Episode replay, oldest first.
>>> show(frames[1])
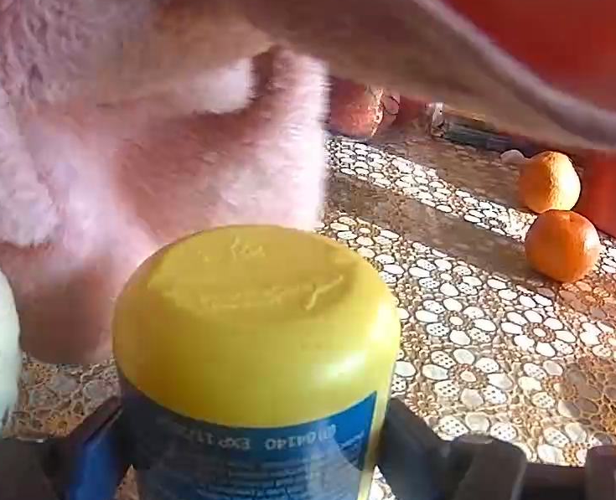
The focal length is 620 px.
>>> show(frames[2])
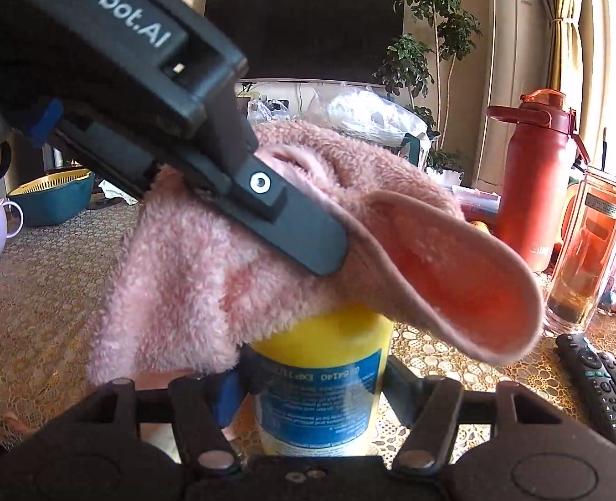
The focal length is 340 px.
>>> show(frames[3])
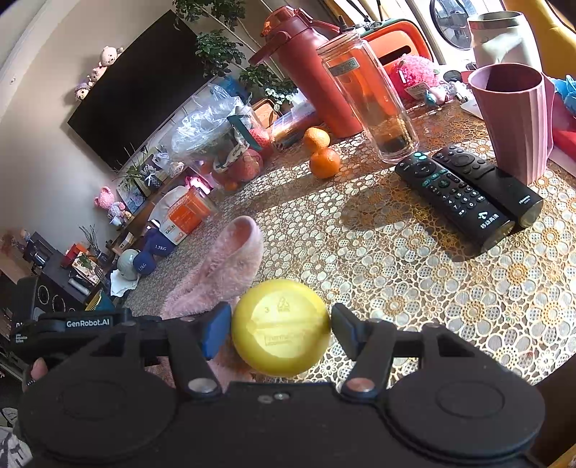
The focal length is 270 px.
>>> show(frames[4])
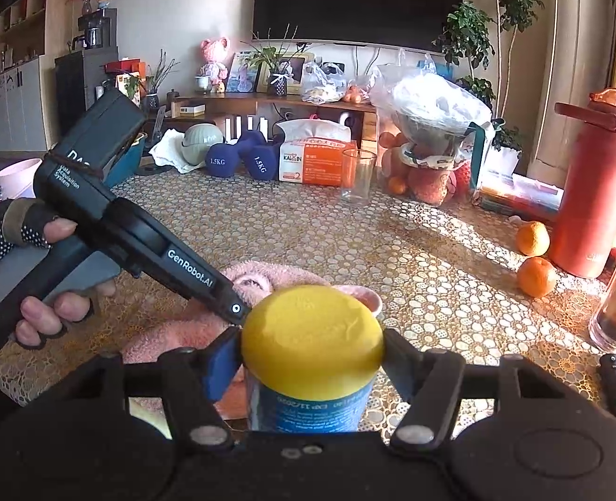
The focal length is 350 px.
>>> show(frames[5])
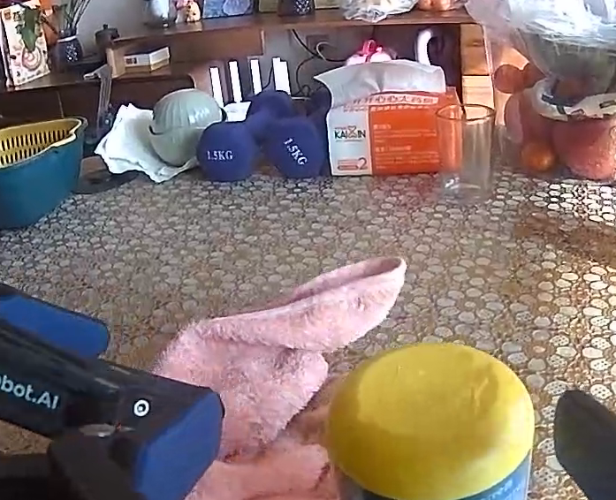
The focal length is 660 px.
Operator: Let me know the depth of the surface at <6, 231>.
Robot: 64.4 centimeters.
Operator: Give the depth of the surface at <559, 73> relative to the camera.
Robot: Its depth is about 56.2 centimeters.
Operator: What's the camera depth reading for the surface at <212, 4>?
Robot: Maybe 222.0 centimeters.
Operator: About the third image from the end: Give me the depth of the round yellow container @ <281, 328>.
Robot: It's about 11.7 centimeters away.
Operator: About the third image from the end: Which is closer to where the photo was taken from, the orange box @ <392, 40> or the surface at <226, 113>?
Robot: The orange box @ <392, 40>, it seems.
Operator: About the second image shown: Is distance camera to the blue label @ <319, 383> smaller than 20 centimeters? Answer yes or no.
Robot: Yes
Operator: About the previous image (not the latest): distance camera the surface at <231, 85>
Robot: Approximately 205.5 centimeters.
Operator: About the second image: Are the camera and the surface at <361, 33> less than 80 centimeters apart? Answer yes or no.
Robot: No
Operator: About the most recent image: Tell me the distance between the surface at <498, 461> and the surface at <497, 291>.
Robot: Around 28.3 centimeters, point to point.
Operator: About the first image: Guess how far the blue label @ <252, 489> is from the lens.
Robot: It's 10.1 centimeters away.
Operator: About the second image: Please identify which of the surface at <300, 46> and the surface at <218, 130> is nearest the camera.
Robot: The surface at <218, 130>, I think.
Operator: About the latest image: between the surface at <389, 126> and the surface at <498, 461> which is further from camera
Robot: the surface at <389, 126>
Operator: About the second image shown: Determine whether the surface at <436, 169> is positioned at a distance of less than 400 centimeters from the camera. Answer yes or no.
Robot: Yes
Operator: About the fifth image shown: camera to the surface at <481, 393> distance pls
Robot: Looks like 17.9 centimeters.
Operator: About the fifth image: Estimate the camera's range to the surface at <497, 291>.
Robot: The camera is 43.5 centimeters from the surface at <497, 291>.
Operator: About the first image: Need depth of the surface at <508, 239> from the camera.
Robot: About 42.6 centimeters.
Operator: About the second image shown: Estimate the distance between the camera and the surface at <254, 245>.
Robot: The surface at <254, 245> sits about 10.0 centimeters away.
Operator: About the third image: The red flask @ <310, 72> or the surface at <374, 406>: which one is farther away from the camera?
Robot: The red flask @ <310, 72>, by depth.
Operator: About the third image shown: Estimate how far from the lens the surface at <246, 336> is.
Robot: 11.5 centimeters or so.
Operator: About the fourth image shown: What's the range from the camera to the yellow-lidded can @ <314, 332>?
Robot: It's roughly 11.1 centimeters from the lens.
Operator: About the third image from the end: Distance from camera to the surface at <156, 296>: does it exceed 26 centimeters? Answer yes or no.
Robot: Yes
